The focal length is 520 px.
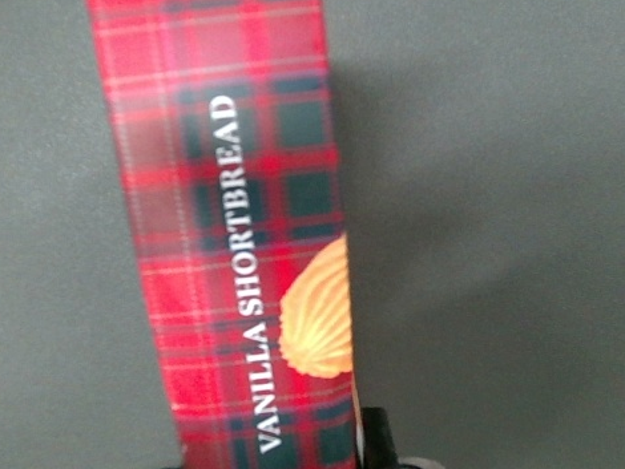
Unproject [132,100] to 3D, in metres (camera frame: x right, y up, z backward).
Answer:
(-0.031, 0.023, -0.091)

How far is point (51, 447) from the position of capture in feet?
0.693

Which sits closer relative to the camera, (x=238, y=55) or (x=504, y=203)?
(x=238, y=55)

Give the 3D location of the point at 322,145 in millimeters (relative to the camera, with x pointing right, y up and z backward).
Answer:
(2, 16, -94)

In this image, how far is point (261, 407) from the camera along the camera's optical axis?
0.102m

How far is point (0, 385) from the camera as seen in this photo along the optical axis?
0.208 metres

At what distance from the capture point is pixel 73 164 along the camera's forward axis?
19.5 cm

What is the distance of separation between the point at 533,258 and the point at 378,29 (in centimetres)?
10.4

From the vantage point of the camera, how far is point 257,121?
0.093m

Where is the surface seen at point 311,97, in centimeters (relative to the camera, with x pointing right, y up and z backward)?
(0.0, 2.4, -9.2)

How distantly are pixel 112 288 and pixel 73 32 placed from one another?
93 millimetres

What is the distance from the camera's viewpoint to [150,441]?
0.690 feet

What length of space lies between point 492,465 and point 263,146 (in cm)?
18.4

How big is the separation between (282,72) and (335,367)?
5.6cm

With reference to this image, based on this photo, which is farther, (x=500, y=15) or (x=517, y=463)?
(x=517, y=463)

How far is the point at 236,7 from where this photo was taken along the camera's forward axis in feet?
0.293

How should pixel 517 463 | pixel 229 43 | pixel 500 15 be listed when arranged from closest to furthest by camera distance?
pixel 229 43, pixel 500 15, pixel 517 463

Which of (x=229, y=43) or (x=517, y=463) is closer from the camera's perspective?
(x=229, y=43)

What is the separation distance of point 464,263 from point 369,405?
7.0 centimetres

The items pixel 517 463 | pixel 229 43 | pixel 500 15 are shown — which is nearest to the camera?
pixel 229 43

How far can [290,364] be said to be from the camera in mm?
101

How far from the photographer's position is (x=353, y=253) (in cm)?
19.8
